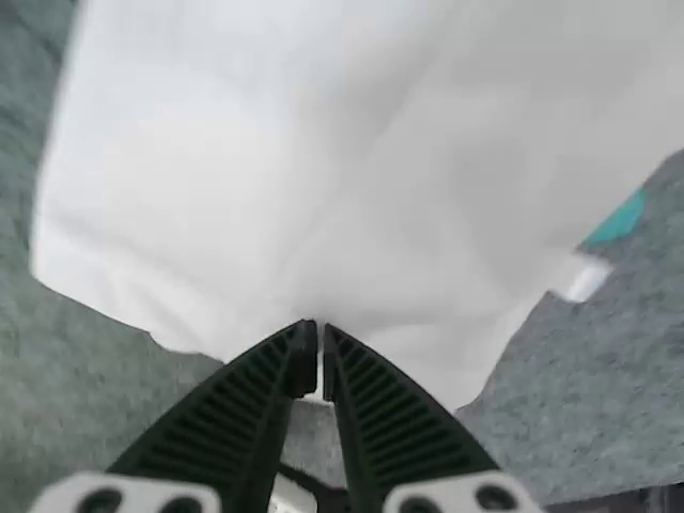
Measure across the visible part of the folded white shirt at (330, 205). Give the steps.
Physical size ≈ 25.0 cm
Opposite edges: (34, 205), (616, 205)
Size in the image = 616 − 34 = 582 px
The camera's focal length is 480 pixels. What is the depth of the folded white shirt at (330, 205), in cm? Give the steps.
Depth = focal length × physical size / size in the image = 480 × 25.0 / 582 = 20.6 cm
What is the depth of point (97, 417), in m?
0.26
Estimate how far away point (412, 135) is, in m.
0.19
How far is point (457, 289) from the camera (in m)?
0.21
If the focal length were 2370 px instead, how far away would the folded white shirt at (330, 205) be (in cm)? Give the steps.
Depth = focal length × physical size / size in the image = 2370 × 25.0 / 582 = 101.8 cm
